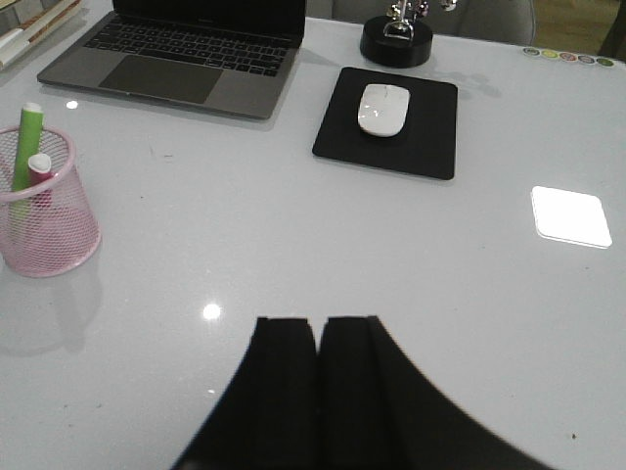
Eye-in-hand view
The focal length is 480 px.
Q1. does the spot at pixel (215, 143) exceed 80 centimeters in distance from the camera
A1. no

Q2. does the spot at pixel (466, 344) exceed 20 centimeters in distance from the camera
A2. yes

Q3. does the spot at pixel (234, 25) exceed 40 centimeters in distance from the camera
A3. yes

